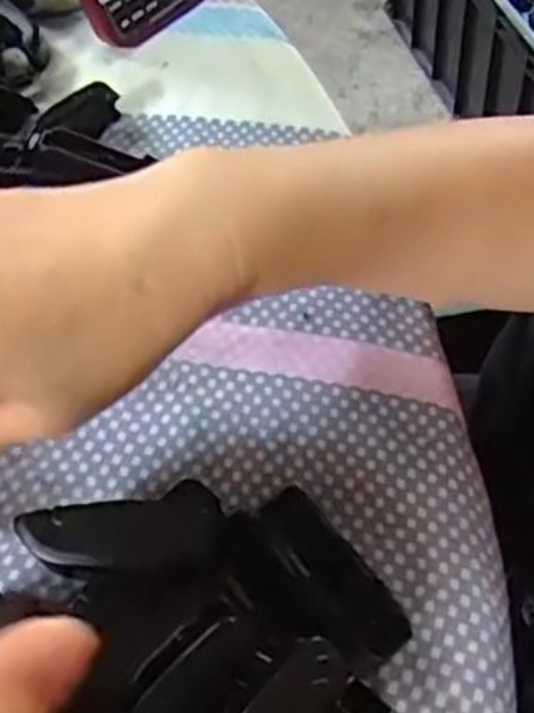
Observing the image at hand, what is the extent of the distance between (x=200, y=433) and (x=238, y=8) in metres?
0.24

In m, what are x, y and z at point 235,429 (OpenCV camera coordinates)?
(-0.010, 0.023, 0.302)

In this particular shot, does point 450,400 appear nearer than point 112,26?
Yes

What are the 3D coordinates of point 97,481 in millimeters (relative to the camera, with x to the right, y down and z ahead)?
(-54, 39, 296)

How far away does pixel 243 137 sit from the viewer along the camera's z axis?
0.38m

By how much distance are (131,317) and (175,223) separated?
2.8cm

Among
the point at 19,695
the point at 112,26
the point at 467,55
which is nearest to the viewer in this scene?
the point at 19,695

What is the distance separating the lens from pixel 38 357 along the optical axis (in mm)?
229

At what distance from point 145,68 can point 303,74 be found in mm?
76

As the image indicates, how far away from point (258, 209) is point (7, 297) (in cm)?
7.2

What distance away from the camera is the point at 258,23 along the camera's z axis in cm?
41.7

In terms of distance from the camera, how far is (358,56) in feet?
5.38

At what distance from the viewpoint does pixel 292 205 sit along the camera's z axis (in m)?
0.25

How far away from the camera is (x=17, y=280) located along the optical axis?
0.744ft

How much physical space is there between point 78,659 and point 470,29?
1.32 metres

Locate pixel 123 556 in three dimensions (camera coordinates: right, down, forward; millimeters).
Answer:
(-38, 53, 252)

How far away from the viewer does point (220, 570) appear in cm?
26.0

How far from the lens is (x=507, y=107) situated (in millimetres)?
1243

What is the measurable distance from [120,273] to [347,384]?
10.6cm

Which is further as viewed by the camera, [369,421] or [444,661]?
[369,421]

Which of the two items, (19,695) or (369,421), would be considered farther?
(369,421)

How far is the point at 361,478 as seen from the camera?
11.36 inches

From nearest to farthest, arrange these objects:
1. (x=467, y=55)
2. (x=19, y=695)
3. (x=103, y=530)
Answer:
1. (x=19, y=695)
2. (x=103, y=530)
3. (x=467, y=55)
